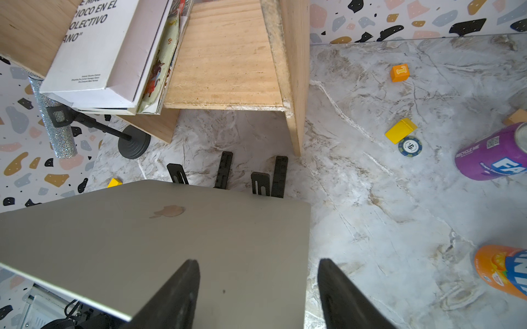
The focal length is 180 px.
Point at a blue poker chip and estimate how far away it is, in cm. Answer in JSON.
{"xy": [410, 146], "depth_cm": 38.3}
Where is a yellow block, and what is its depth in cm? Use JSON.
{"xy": [405, 126], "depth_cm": 37.7}
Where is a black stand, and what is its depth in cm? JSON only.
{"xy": [134, 139], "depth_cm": 57.4}
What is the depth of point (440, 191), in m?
0.357
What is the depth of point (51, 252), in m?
0.129
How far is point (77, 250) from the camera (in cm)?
13.2
